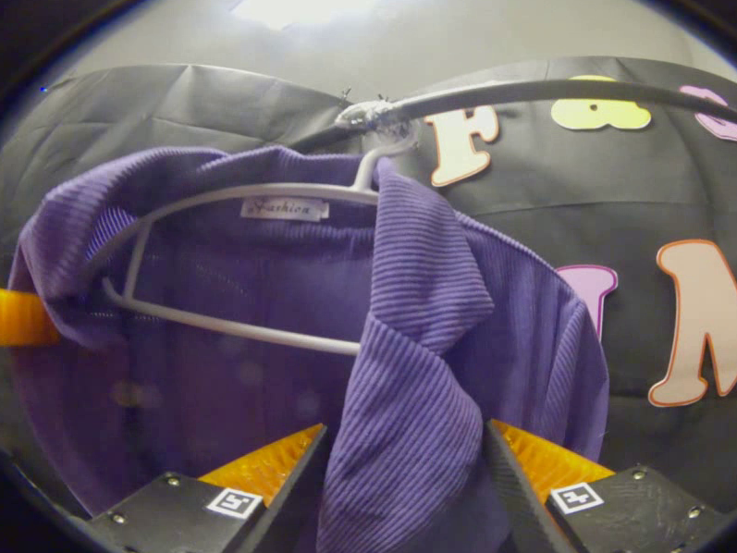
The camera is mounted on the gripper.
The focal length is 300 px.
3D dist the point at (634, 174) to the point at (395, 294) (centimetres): 56.4
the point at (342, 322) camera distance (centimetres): 15.4
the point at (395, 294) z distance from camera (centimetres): 11.9
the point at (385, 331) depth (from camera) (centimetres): 11.4
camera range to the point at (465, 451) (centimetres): 9.9
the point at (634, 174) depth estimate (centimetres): 34.1
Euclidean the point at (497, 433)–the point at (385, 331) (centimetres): 7.7
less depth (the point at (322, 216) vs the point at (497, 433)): point at (497, 433)
